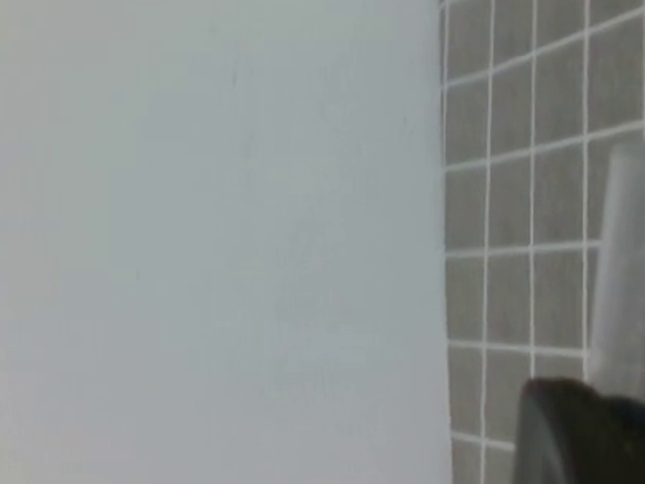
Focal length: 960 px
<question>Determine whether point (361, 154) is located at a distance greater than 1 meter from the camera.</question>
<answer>no</answer>
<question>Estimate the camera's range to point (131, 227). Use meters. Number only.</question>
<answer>0.515</answer>
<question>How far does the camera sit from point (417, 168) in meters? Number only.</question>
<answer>0.600</answer>
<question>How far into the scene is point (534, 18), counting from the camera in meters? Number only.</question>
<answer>0.536</answer>
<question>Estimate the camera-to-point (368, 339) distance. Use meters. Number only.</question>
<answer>0.575</answer>
